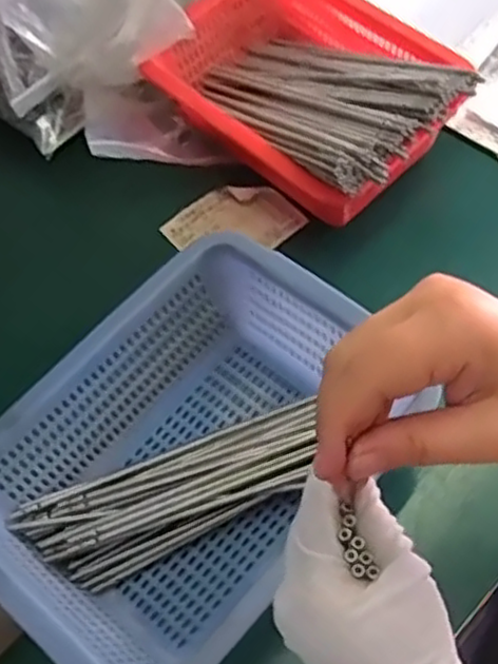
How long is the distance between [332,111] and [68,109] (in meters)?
0.272

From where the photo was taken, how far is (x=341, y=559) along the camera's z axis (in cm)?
28.1

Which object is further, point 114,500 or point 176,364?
point 176,364

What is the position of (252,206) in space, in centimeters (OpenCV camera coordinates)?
(0.5, -11.2, 68.1)

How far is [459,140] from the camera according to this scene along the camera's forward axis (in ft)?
2.285

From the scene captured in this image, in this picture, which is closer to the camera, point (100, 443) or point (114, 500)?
point (114, 500)

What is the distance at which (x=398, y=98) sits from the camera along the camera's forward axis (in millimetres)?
606

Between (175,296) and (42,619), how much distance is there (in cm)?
26.1

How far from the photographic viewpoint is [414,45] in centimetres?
65.8

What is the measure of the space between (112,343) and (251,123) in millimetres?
227

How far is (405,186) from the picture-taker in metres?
0.708

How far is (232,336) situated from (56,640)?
28.3 cm

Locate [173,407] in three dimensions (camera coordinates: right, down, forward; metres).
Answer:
(-0.062, 0.065, 0.598)

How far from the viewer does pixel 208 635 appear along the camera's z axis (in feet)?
1.654

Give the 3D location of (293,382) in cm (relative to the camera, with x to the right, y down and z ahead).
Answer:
(3.8, 4.4, 59.6)

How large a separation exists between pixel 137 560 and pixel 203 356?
180 mm

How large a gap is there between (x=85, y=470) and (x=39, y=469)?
0.036 meters

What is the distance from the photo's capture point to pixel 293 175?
59.6 cm

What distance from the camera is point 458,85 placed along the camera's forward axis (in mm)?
597

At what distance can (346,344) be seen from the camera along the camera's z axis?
25.9 centimetres
